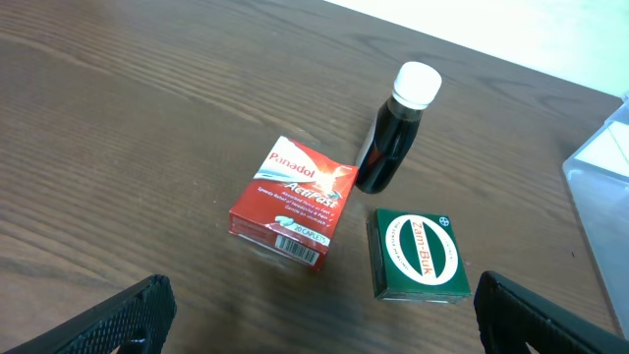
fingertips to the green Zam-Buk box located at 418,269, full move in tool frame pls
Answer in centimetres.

Right: 7.1 centimetres / down: 8.3 centimetres / forward: 9.9 centimetres

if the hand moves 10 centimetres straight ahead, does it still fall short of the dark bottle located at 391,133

Yes

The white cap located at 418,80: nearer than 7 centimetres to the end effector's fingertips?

No

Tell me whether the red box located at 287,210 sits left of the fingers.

Yes

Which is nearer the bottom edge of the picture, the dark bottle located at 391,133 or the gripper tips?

The gripper tips

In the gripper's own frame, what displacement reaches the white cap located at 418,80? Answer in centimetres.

Right: 7.0 centimetres / up: 3.6 centimetres / forward: 15.6 centimetres

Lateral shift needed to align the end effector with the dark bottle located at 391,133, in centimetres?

Right: 5.7 centimetres

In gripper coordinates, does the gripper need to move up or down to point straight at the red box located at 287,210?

Down

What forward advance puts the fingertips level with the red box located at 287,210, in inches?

Around 4.7 inches

